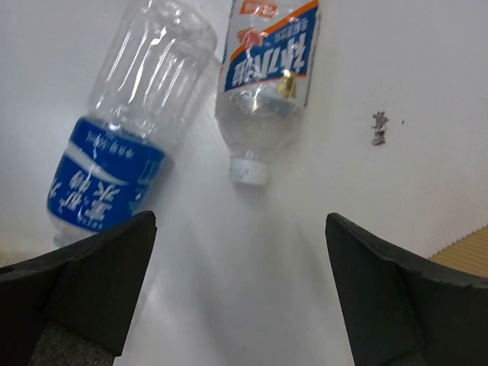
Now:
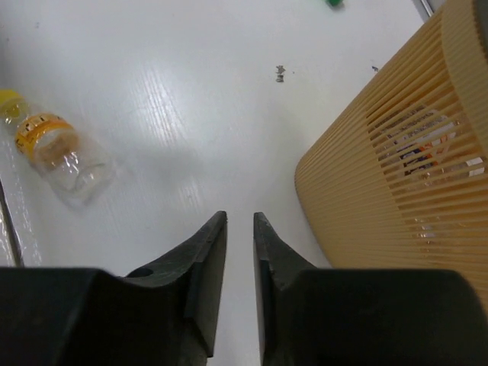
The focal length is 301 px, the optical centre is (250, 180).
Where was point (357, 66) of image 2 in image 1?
out of view
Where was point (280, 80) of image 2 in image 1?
[380, 141]
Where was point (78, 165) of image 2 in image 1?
hidden
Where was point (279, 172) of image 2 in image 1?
hidden
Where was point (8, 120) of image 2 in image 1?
out of view
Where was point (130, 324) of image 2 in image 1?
on the gripper
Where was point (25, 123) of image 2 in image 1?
out of view
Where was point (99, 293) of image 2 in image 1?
on the gripper
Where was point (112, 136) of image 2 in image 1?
hidden
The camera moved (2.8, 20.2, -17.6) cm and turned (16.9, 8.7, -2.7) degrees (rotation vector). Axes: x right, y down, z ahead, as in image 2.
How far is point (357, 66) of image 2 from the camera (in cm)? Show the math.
Match in image 1: out of view, so can't triangulate
Depth ≈ 48.7 cm
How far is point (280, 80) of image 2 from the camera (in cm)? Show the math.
Match in image 1: (380, 141)
Lens distortion: small
With the camera's turn undone = (380, 141) rotated by (-16.9, -8.7, 2.7) degrees = (329, 235)
Parallax in y = 235 - 80 = 155 px
Pixels from centre = 235 - 180 = 55 px
Depth = (focal length × move down - pixels from centre × move ahead) / parallax = (301 × 20.2 - 55 × (-17.6)) / 155 = (6080.2 - (-968)) / 155 = 7048.2 / 155 = 45.5 cm
